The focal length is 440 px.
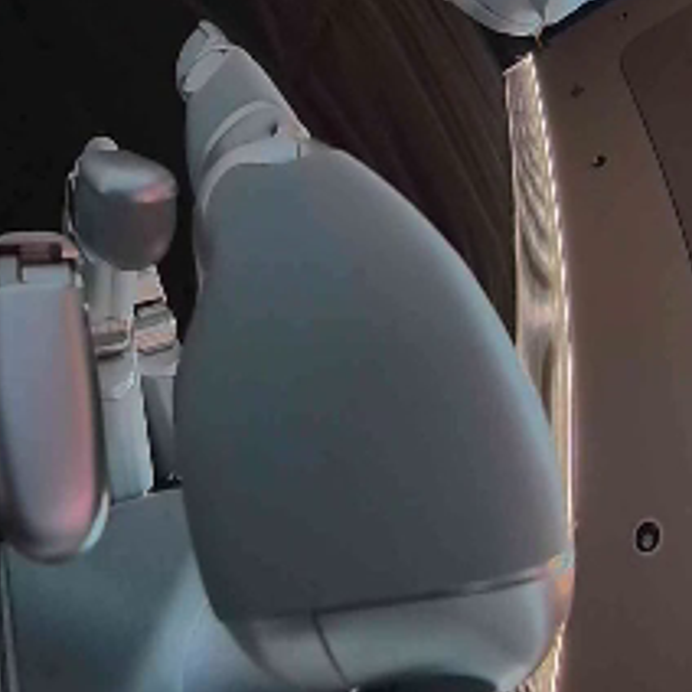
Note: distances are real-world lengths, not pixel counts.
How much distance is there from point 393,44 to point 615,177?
135.5 cm

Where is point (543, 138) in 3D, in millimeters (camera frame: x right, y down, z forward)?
(1308, -975, 2603)

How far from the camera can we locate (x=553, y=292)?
206.7 centimetres

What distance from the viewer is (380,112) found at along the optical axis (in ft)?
4.394

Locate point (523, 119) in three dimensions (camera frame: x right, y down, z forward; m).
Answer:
(1.281, -1.165, 2.803)

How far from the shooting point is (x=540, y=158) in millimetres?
2535

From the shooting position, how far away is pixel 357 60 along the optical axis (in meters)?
1.268

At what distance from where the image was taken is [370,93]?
1307 mm

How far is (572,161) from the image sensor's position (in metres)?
2.329

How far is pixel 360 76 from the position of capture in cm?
126.5

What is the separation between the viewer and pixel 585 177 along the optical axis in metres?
2.202

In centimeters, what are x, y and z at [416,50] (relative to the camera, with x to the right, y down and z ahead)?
(34.0, -96.7, 169.1)

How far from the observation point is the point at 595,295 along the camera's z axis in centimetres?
188.1
